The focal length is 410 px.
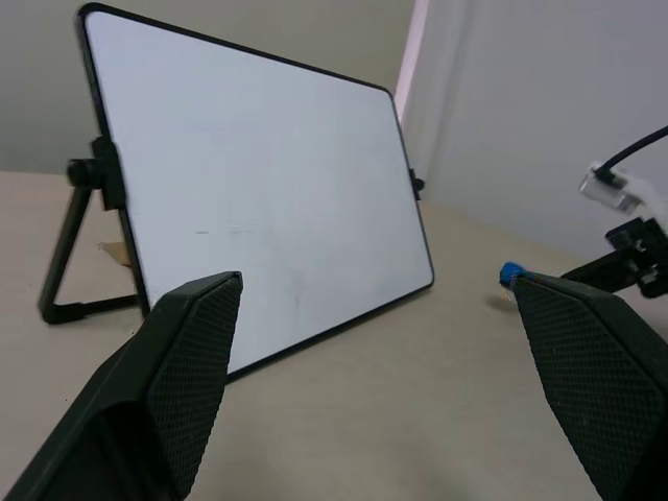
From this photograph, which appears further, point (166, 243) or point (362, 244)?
point (362, 244)

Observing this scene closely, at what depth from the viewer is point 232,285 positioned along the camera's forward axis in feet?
0.31

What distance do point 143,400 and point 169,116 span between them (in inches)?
8.77

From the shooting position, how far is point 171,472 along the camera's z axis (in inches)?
2.50

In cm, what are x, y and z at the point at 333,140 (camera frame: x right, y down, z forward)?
(-0.1, -9.3, 34.2)

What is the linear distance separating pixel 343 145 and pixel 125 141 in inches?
7.05

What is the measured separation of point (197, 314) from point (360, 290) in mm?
269

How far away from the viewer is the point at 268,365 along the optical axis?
0.864 feet

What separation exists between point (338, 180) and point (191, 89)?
0.13 metres

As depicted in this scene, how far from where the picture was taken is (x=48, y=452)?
54mm

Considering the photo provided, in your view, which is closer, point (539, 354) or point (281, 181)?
point (539, 354)

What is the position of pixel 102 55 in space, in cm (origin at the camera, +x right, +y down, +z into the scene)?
(-12.4, -10.5, 21.8)

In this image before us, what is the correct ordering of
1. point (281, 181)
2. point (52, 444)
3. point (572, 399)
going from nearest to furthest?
point (52, 444) → point (572, 399) → point (281, 181)

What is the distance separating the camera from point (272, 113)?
298 mm

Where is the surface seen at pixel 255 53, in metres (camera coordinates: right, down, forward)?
(-0.056, -0.141, 0.291)

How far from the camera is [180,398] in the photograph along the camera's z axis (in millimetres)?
67

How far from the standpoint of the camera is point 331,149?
1.109 feet

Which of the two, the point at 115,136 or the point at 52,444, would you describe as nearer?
the point at 52,444

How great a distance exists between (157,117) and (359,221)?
0.578 ft

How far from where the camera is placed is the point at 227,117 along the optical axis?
271mm

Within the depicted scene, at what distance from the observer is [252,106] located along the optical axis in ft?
0.94

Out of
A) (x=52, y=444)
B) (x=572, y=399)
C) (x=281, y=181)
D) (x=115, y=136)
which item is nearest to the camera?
(x=52, y=444)

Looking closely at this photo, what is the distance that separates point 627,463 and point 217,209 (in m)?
0.23
